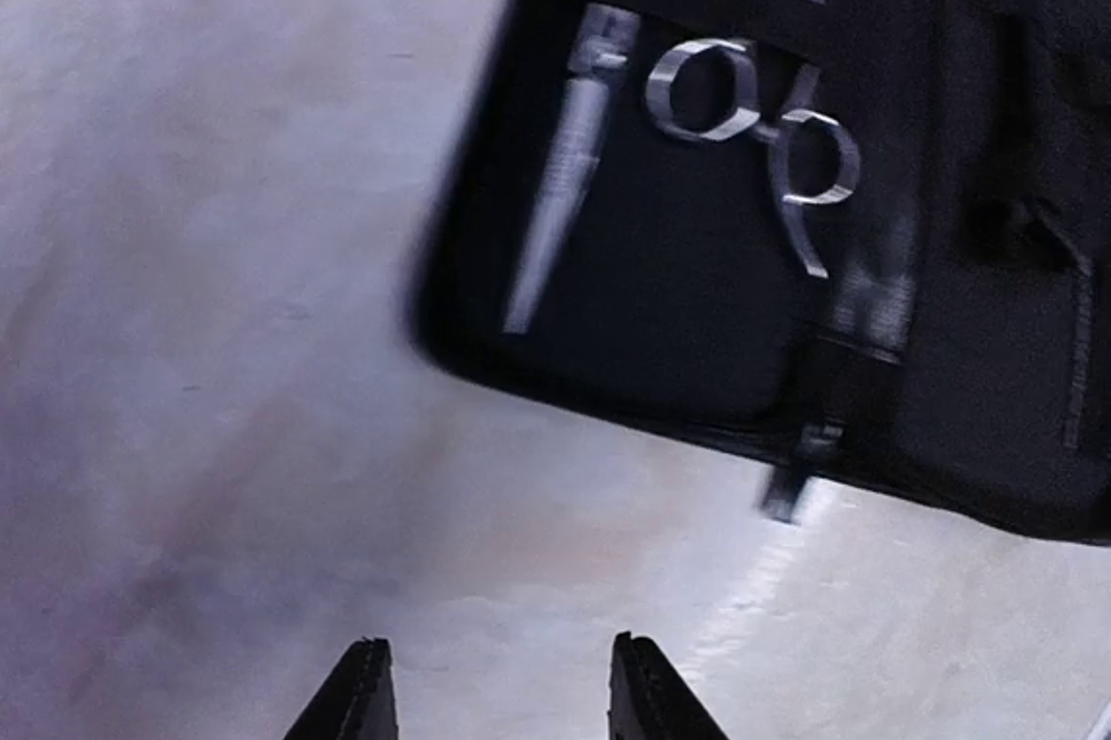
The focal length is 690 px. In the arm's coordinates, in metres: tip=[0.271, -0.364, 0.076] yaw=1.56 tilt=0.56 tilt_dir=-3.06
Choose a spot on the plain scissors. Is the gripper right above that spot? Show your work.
Plain scissors: pixel (744, 117)
Going straight down, the gripper lands at: (517, 565)
Offset right in the image: about 0.060 m
Offset up in the image: about 0.108 m
Image right, in the arm's axes = (cos(yaw), sin(yaw)) = (cos(1.56), sin(1.56)) = (0.011, 1.000)
Image up, in the arm's axes = (-sin(yaw), cos(yaw)) = (-1.000, 0.011)
Move = offset right * image right + offset up * image up = 0.060 * (0.011, 1.000) + 0.108 * (-1.000, 0.011) = (-0.107, 0.061) m
Target = tip + move = (0.271, -0.364) + (-0.107, 0.061) = (0.164, -0.303) m
Distance to move = sqrt((-0.107)^2 + 0.061^2) = 0.123 m
Lined up (within 0.02 m)? 0.123 >= 0.02, so no
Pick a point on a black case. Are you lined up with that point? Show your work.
Black case: pixel (937, 376)
Going straight down, the gripper lands at: (517, 565)
Offset right in the image: about 0.111 m
Offset up in the image: about 0.041 m
Image right, in the arm's axes = (cos(yaw), sin(yaw)) = (cos(1.56), sin(1.56)) = (0.011, 1.000)
Image up, in the arm's axes = (-sin(yaw), cos(yaw)) = (-1.000, 0.011)
Move = offset right * image right + offset up * image up = 0.111 * (0.011, 1.000) + 0.041 * (-1.000, 0.011) = (-0.040, 0.111) m
Target = tip + move = (0.271, -0.364) + (-0.040, 0.111) = (0.231, -0.253) m
Distance to move = sqrt((-0.040)^2 + 0.111^2) = 0.118 m
Lined up (within 0.02 m)? 0.118 >= 0.02, so no
